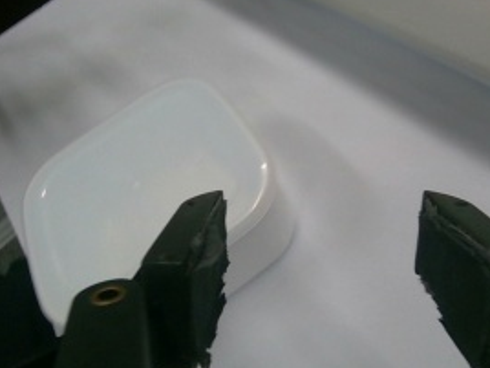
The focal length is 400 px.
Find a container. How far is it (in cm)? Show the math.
Pixel: (149, 163)
Endpoints: (30, 260), (267, 159)
Span in pixels = √((267 − 30)² + (260 − 159)²) = 258 px
Actual span ≈ 12.7 cm
Depth = focal length × actual span / span in pixels = 400 × 12.7 / 258 = 19.7 cm
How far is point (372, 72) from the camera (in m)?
0.274
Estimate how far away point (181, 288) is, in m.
0.071
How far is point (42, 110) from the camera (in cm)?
35.6
